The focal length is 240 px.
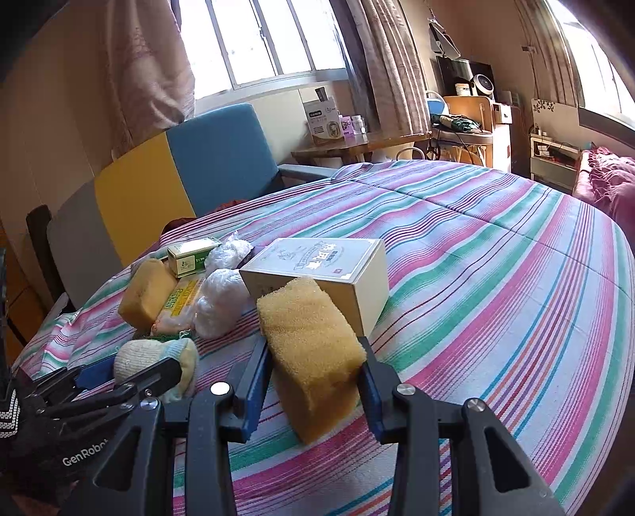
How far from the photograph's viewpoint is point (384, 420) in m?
0.07

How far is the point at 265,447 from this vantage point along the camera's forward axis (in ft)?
0.35

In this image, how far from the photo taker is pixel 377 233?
26.6 centimetres

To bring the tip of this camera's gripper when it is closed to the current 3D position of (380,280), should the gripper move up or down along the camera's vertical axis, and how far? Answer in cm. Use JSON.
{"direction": "up", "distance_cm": 3.4}

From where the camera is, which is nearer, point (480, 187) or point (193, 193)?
point (480, 187)

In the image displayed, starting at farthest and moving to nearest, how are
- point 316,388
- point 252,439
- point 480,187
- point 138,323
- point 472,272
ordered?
point 480,187
point 138,323
point 472,272
point 252,439
point 316,388

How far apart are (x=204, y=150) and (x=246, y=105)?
0.28 metres

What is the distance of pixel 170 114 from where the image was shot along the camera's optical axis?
0.73 meters

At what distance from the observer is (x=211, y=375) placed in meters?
0.16

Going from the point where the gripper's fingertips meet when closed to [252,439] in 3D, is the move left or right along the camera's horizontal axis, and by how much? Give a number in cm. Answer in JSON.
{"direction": "left", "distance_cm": 3.5}

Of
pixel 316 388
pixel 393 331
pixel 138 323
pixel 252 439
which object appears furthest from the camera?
pixel 138 323

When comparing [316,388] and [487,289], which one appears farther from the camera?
[487,289]

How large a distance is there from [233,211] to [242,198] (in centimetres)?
47.4

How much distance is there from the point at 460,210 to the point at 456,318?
0.20 metres

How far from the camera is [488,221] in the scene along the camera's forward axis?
0.757ft

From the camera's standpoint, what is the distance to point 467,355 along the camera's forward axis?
11.8 cm

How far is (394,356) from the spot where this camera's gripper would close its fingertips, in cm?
5.0

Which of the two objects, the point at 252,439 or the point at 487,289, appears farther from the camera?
the point at 487,289

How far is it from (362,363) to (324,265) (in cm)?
7.0

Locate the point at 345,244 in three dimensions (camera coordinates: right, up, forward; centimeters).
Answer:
(2.2, 2.2, 16.2)

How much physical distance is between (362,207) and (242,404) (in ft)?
1.07

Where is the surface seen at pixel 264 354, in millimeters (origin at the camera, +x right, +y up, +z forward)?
(-21, -33, 101)

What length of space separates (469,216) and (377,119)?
134.7 centimetres

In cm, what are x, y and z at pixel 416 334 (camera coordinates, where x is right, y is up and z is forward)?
(6.7, -3.6, 14.4)

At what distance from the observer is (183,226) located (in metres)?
0.42

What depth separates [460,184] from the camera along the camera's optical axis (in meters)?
0.34

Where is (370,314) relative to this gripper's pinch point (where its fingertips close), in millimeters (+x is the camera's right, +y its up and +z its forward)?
(35, 13, 20)
